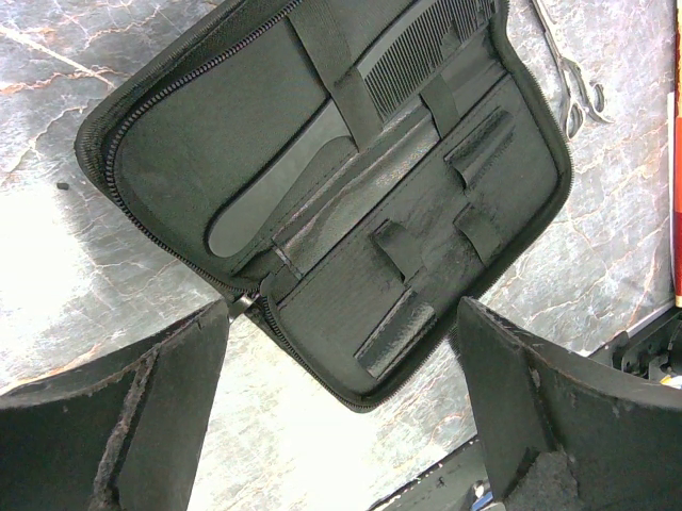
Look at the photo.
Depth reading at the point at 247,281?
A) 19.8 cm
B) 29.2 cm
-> A) 19.8 cm
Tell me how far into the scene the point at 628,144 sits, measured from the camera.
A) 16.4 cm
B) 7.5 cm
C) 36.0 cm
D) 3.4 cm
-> C) 36.0 cm
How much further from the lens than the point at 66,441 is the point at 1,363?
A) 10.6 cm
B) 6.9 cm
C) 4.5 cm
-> A) 10.6 cm
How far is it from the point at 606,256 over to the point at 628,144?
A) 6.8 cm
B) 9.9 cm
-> B) 9.9 cm
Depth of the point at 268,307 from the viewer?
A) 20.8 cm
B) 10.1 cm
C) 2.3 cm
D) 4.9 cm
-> A) 20.8 cm
